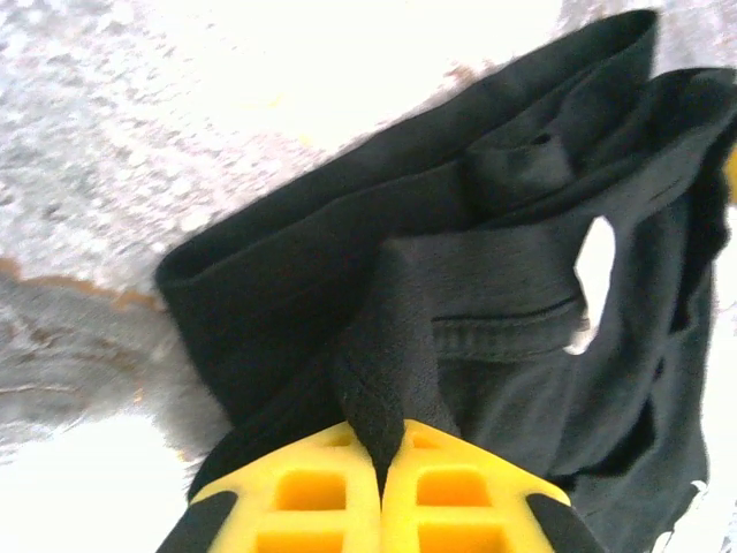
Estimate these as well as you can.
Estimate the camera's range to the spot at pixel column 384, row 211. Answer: approx. 4.6 inches
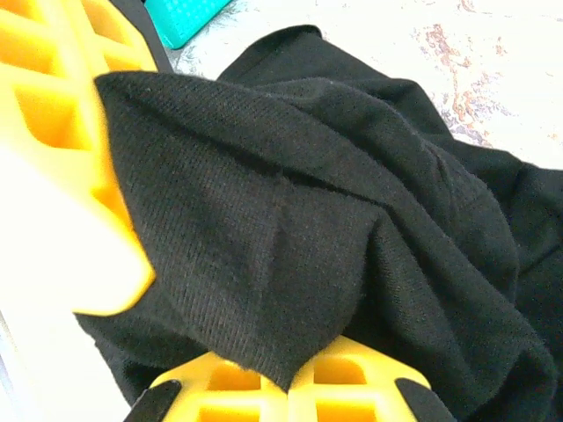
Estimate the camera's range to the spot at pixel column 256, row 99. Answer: approx. 2.4 inches
